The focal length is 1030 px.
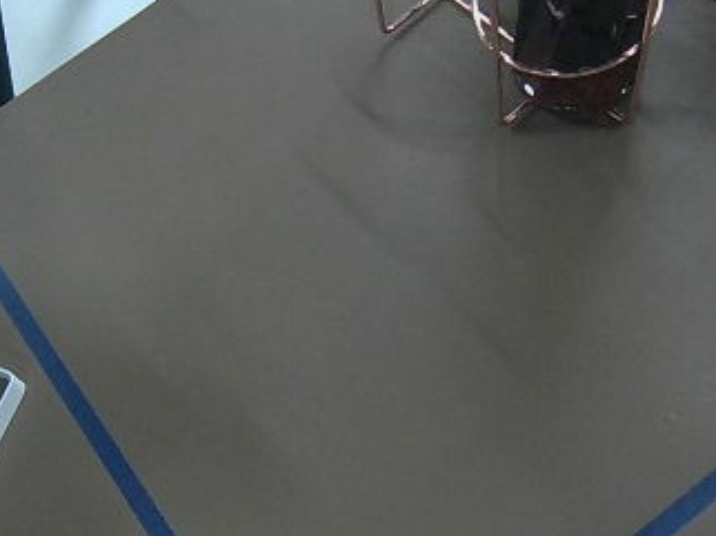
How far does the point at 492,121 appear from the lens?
526mm

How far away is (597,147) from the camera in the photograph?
1.669 ft

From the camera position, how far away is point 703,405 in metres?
0.442

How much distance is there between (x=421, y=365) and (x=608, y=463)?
92 millimetres

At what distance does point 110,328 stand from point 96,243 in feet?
0.164

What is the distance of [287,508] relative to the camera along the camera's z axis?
1.475 feet

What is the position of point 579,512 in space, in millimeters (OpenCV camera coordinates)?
(92, 102, 429)

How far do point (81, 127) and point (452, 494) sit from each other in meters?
0.288

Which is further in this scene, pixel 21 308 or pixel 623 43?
pixel 21 308

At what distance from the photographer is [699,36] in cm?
52.9

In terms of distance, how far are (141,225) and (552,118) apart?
8.43 inches

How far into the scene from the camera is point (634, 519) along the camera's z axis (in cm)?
42.5

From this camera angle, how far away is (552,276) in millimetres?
481

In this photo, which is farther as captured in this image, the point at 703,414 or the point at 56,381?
the point at 56,381

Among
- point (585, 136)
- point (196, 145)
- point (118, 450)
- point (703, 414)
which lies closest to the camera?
point (703, 414)

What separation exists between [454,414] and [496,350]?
0.118 ft

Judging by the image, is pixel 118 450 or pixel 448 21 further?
pixel 448 21

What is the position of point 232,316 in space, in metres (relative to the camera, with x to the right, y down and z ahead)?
(-0.061, 0.024, 0.498)

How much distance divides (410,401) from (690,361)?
12.3 cm

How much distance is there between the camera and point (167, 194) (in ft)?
1.761

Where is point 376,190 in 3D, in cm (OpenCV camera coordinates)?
(0.9, -3.8, 51.8)

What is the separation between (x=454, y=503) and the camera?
43.9cm

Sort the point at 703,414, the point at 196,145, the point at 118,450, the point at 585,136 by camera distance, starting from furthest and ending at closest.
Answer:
1. the point at 196,145
2. the point at 585,136
3. the point at 118,450
4. the point at 703,414
